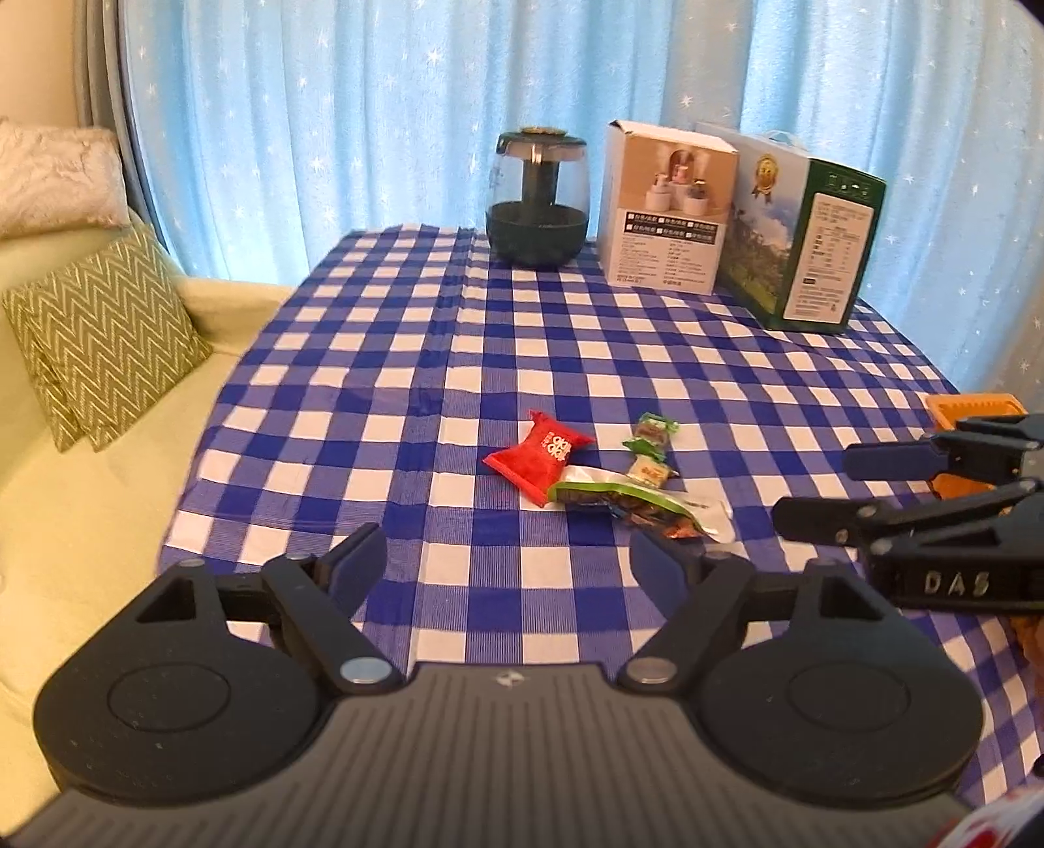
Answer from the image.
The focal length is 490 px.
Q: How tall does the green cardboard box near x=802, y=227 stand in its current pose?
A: 19.1 cm
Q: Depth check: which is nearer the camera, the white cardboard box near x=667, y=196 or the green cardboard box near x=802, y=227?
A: the green cardboard box
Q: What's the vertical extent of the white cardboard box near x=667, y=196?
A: 17.7 cm
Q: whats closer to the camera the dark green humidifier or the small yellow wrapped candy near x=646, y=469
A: the small yellow wrapped candy
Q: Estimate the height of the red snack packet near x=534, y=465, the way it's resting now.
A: 2.4 cm
